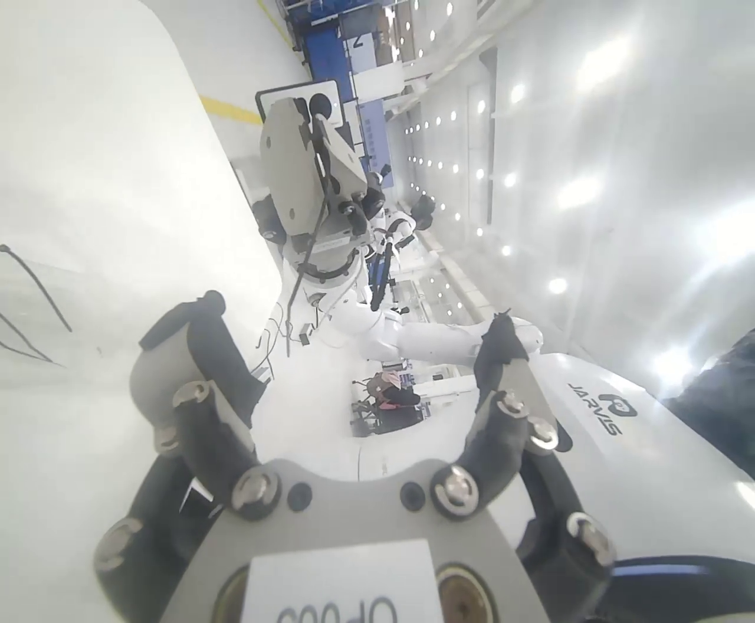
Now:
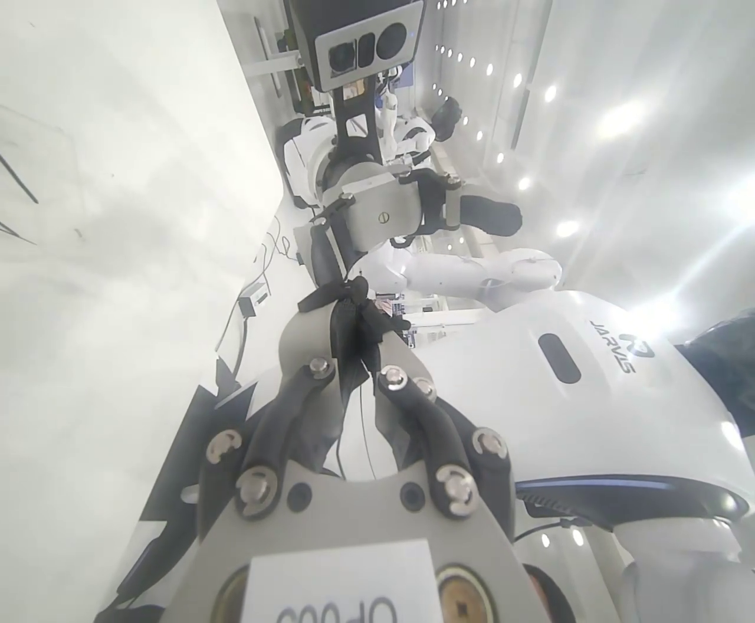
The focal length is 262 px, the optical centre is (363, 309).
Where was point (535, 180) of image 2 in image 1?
[516, 246]
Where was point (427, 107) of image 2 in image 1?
[408, 200]
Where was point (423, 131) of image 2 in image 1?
[405, 221]
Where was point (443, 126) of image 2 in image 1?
[421, 216]
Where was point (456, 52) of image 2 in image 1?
[425, 160]
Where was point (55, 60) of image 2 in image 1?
[104, 225]
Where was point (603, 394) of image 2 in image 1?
[598, 461]
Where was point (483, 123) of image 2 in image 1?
[458, 207]
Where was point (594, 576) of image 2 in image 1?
out of view
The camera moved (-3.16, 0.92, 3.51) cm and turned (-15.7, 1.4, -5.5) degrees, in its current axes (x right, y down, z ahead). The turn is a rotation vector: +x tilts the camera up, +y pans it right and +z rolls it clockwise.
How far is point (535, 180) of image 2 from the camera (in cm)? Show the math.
In image 1: (516, 246)
Lens distortion: small
Without the rotation = (516, 246) rotated by (15.7, -1.4, 5.5) degrees = (532, 181)
Shift in x = 532 - 535 = -3 px, too small to triangulate
Estimated depth ≈ 458.4 cm
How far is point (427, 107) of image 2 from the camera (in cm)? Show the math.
In image 1: (408, 200)
Lens distortion: small
Without the rotation = (408, 200) rotated by (15.7, -1.4, 5.5) degrees = (424, 109)
Shift in x = 424 - 427 = -3 px, too small to triangulate
Estimated depth ≈ 589.2 cm
